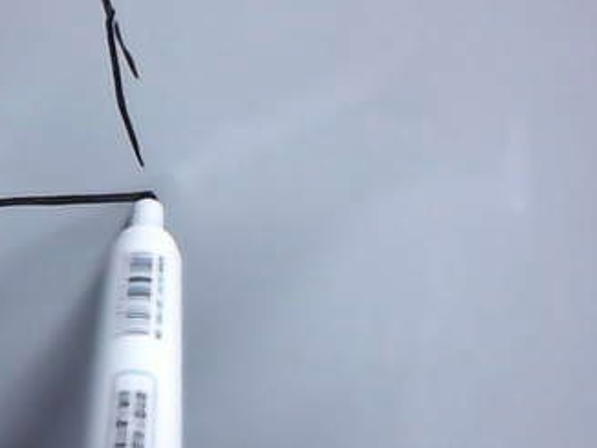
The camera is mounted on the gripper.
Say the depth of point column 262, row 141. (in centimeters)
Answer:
16.6
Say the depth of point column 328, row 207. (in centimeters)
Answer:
16.9
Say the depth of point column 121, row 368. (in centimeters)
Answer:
12.2
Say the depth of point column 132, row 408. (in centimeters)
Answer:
11.6
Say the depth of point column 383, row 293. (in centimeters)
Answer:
17.5
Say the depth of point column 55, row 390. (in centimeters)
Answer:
21.0
